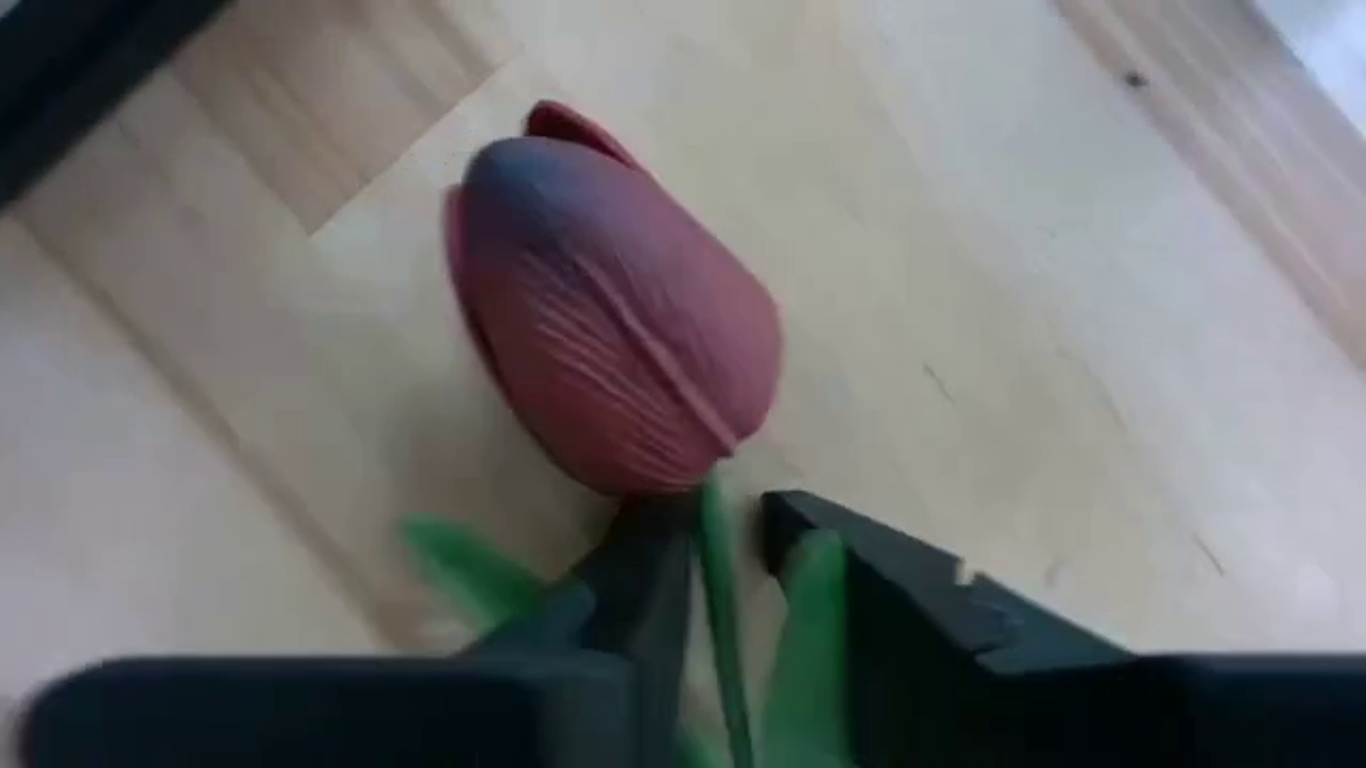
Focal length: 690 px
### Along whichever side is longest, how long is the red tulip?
1.8 inches

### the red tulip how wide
1.2 inches

